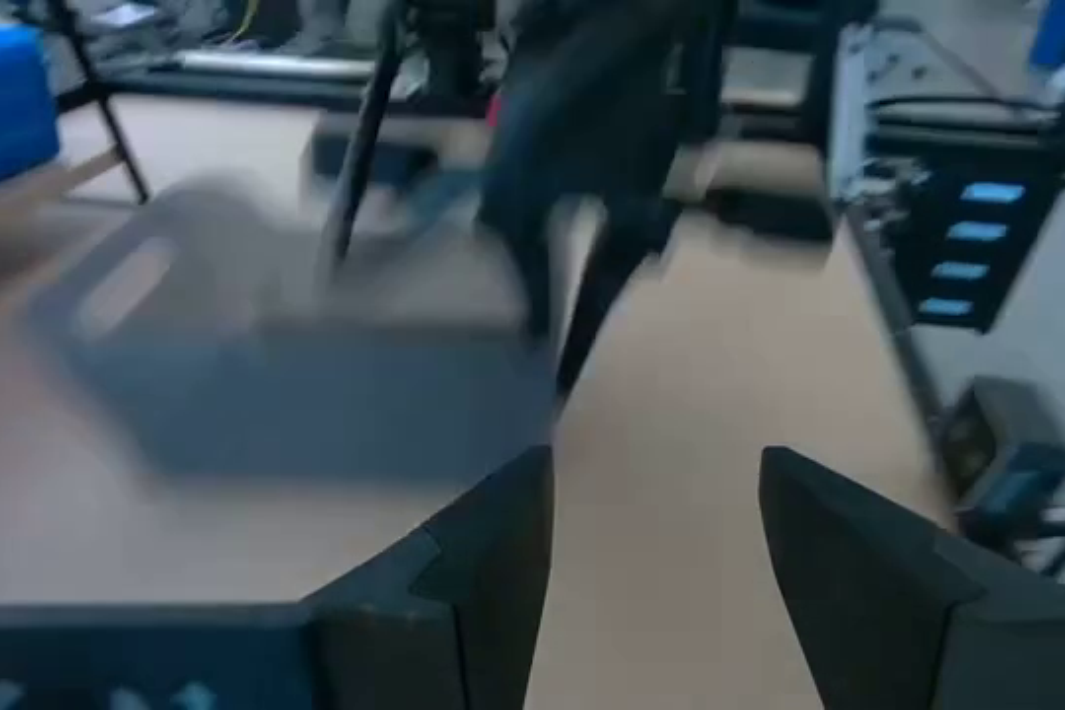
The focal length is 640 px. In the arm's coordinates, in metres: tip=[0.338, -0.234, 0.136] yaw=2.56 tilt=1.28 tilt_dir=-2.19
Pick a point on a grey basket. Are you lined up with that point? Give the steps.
Grey basket: pixel (255, 381)
Going straight down, the gripper lands: below the picture
Offset right in the picture ≈ -0.180 m
Offset up in the picture ≈ 0.192 m
Picture right, in the arm's axes = (cos(yaw), sin(yaw)) = (cos(2.56), sin(2.56)) = (-0.836, 0.549)
Picture up, in the arm's axes = (-sin(yaw), cos(yaw)) = (-0.549, -0.836)
Move = offset right × picture right + offset up × picture up = -0.180 × (-0.836, 0.549) + 0.192 × (-0.549, -0.836) = (0.045, -0.259) m
New position = tip + move = (0.338, -0.234) + (0.045, -0.259) = (0.383, -0.493) m
Length of the move = √(0.045² + (-0.259)²) = 0.263 m
Lined up (within 0.02 m)? 0.263 ≥ 0.02, so no
